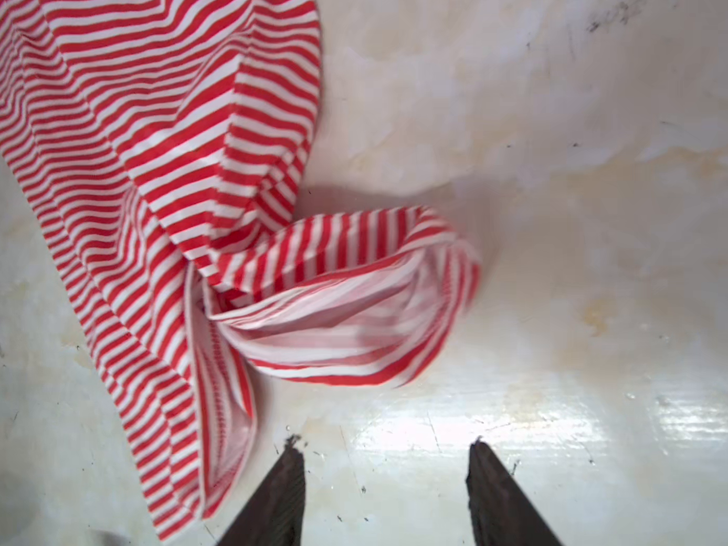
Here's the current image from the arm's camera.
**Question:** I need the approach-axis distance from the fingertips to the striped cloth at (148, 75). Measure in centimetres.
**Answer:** 18.9 centimetres

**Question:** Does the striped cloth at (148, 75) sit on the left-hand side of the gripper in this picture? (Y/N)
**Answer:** Y

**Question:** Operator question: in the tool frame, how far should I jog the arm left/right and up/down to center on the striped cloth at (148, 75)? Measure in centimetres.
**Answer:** left by 14.6 centimetres; up by 8.6 centimetres

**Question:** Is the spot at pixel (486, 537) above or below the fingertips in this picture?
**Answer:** below

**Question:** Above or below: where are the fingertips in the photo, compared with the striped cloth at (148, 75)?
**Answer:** below

